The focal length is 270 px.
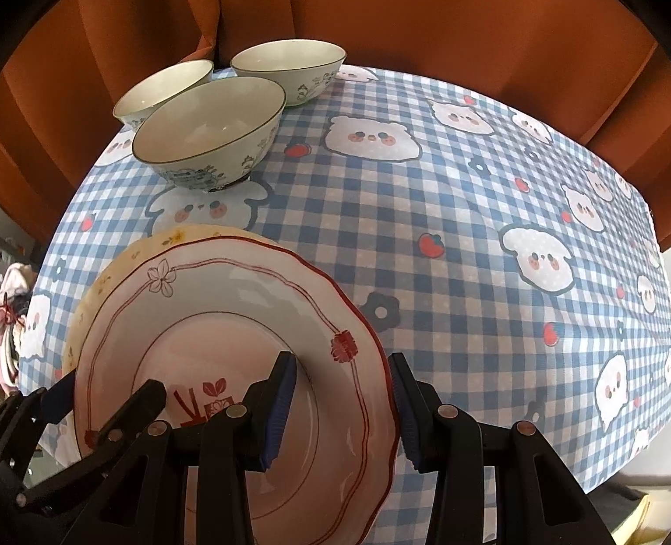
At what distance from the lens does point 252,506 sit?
0.295 ft

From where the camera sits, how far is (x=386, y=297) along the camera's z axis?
0.614 feet

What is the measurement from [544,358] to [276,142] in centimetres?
32.6

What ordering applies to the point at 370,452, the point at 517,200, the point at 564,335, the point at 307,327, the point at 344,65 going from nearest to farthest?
the point at 370,452
the point at 307,327
the point at 564,335
the point at 517,200
the point at 344,65

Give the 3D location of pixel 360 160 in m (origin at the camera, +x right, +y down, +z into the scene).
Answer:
(0.023, -0.107, 0.243)

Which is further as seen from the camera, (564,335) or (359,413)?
(564,335)

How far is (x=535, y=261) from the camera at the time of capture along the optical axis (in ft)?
0.701

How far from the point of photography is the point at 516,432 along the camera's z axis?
59 millimetres

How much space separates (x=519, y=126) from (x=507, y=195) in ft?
0.745

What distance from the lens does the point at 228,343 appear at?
0.421 ft

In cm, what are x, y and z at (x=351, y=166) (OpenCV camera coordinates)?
(1.5, -10.0, 23.9)

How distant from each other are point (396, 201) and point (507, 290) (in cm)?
12.4

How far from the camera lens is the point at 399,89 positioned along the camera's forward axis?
0.320 m

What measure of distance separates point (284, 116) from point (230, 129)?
0.299 feet

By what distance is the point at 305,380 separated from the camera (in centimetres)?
11.8

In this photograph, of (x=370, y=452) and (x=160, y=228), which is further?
(x=160, y=228)

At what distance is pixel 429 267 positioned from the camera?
20.0 cm

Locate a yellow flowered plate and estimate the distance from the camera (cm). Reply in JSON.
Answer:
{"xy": [122, 259], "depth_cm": 14.2}
